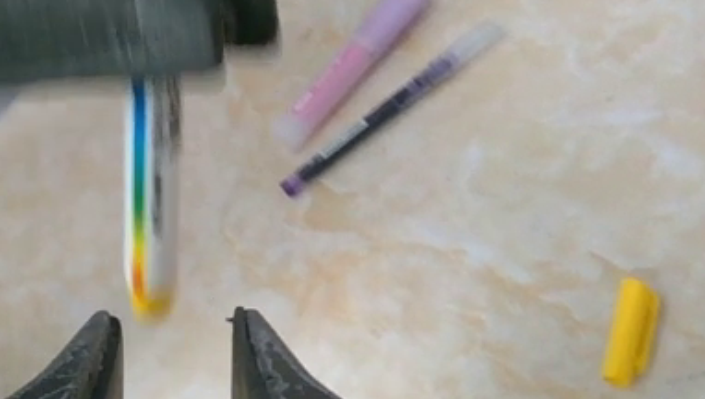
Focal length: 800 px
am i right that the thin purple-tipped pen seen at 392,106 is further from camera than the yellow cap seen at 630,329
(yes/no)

Yes

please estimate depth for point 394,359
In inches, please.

About 14.8 inches.

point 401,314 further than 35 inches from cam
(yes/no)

No

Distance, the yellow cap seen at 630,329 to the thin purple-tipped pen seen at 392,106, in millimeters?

It's about 173 millimeters.

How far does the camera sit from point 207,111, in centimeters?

The depth is 51.7 centimeters.

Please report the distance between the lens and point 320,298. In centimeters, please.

Roughly 40.8 centimeters from the viewpoint.

